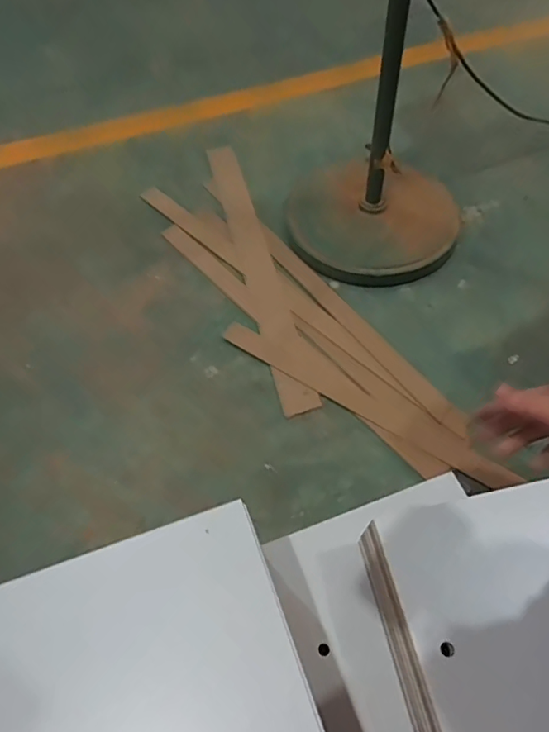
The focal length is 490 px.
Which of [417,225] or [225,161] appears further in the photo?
[225,161]

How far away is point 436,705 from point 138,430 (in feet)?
2.232

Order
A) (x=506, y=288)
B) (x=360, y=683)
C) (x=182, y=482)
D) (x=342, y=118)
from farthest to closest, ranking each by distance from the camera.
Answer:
1. (x=342, y=118)
2. (x=506, y=288)
3. (x=182, y=482)
4. (x=360, y=683)

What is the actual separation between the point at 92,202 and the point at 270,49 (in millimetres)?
1206

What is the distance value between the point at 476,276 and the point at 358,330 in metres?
0.290

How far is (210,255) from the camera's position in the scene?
3.747 feet

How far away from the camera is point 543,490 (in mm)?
424

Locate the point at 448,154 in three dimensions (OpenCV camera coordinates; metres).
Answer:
(0.485, -0.591, 1.379)

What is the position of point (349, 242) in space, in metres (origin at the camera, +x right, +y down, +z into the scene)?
(0.167, -0.276, 1.107)

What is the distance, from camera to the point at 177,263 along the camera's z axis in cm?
114.1

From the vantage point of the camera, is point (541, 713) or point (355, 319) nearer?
point (541, 713)

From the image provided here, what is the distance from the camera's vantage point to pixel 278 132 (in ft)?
4.458

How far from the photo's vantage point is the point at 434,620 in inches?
15.03

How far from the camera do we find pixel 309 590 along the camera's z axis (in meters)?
0.470

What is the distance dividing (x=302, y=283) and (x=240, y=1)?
1.497 m

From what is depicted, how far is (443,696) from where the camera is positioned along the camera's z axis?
35.1 cm

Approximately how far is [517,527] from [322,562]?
17.9cm

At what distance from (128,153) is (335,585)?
1176mm

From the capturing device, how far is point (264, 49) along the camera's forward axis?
1.985 meters

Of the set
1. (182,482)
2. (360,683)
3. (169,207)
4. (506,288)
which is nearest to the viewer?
(360,683)

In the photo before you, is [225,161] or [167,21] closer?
[225,161]

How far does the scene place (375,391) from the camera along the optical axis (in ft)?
3.117

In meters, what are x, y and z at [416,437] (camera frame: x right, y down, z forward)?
(0.255, 0.129, 0.890)
